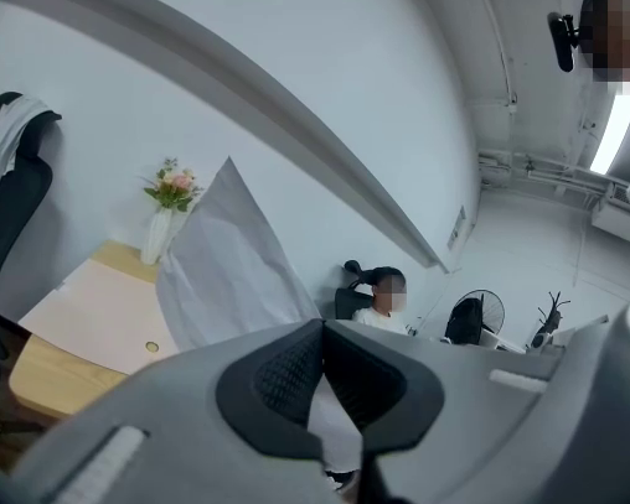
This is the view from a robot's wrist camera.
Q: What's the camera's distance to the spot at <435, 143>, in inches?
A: 44.7 inches
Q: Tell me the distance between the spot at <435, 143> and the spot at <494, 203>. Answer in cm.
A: 230.7 centimeters
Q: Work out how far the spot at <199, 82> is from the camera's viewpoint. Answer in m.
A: 0.458 meters
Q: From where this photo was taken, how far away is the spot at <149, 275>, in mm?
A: 508 millimeters
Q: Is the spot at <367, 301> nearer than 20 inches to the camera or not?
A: no
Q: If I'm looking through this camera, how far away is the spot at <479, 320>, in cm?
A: 114.3 centimeters
